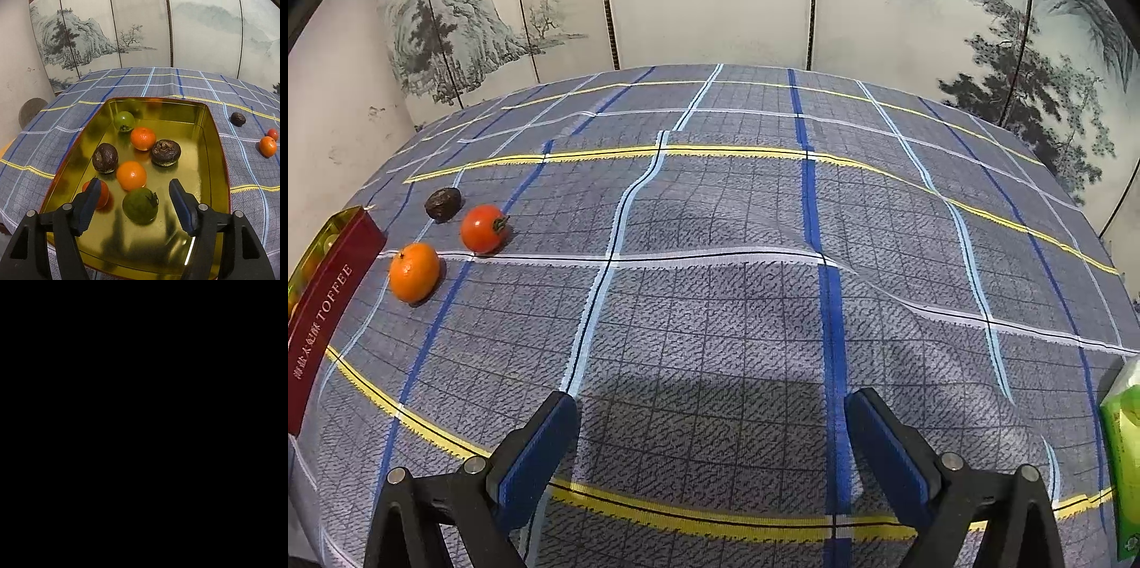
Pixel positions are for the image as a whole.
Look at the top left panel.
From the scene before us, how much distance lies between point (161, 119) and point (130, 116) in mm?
62

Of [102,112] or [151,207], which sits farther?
[102,112]

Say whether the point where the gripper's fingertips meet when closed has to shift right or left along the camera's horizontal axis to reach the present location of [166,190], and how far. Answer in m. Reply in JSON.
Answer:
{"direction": "right", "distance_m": 0.039}

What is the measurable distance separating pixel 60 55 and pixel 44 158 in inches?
55.57

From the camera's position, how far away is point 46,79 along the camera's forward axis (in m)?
1.251

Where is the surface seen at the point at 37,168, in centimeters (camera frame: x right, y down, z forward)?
(-18.5, 4.9, 18.3)

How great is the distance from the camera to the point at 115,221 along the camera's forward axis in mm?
130

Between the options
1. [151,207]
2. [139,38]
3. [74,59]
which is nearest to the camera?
[151,207]

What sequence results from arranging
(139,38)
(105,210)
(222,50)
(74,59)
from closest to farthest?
(105,210)
(222,50)
(139,38)
(74,59)

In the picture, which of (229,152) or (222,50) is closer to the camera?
(229,152)

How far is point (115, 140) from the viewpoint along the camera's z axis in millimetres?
221

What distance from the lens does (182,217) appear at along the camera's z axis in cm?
7.4

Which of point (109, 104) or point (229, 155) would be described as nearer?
point (229, 155)

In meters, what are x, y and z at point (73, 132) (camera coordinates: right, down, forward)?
(-0.137, -0.016, 0.248)

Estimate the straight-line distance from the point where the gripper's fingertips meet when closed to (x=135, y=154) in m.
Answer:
0.072

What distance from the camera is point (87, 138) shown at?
0.180 meters

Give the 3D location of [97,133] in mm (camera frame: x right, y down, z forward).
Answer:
(-69, -10, 206)

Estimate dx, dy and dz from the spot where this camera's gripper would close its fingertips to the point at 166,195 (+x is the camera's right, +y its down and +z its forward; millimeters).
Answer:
(38, 27, 20)

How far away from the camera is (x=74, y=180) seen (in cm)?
15.3

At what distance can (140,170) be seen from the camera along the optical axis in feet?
0.473

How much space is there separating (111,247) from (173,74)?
524 millimetres

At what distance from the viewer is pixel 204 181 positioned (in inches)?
6.12

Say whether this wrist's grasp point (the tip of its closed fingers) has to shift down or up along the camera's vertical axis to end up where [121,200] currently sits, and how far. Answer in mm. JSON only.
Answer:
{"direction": "down", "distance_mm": 33}

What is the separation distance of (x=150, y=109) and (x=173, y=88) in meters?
0.167

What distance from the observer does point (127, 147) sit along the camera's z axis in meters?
0.209

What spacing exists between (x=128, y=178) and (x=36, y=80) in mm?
1761

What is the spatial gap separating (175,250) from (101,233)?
8.6cm
